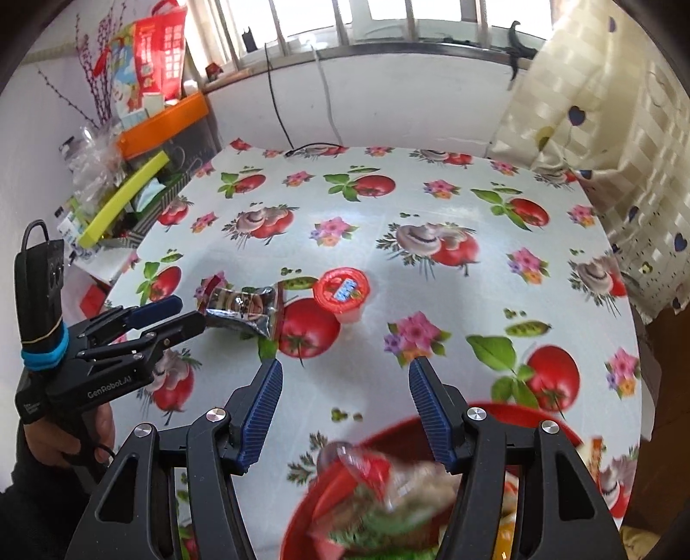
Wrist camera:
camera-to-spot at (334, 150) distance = 48.8 centimetres
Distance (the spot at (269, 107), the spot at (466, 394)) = 68.4 centimetres
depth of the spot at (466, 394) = 19.1 centimetres
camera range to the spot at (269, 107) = 51.0 centimetres
